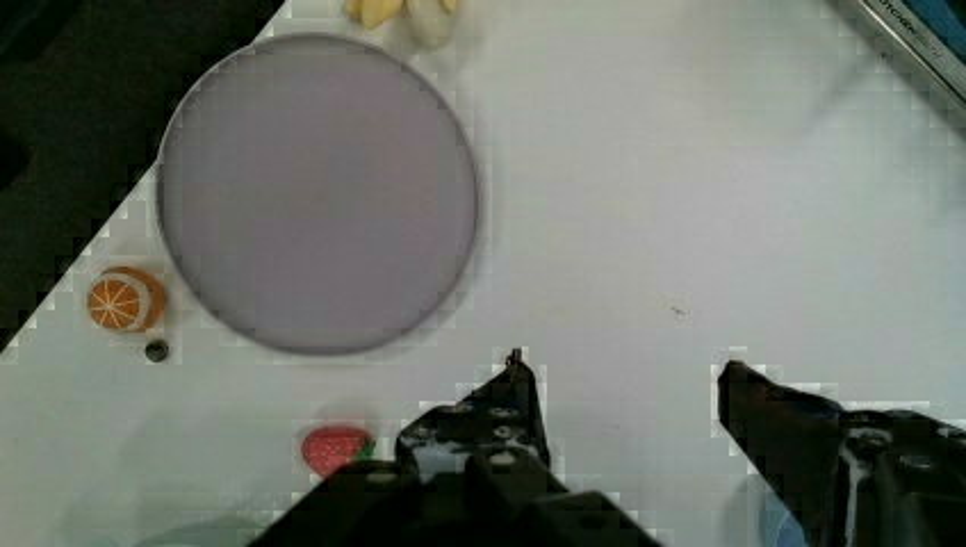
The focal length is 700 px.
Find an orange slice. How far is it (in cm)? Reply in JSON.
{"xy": [126, 299], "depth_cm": 48.4}
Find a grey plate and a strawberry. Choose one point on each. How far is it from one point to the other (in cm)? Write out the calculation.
Grey plate: pixel (317, 194), depth ≈ 48.1 cm
Strawberry: pixel (336, 447), depth ≈ 49.3 cm
Gap across the image ≈ 17.6 cm
Depth gap = 49.3 − 48.1 = 1.2 cm
Distance = √(gap across the image² + depth gap²) = √(17.6² + 1.2²) = 17.6 cm
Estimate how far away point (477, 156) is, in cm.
51.4
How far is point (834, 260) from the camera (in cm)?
52.1
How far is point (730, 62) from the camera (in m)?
0.520
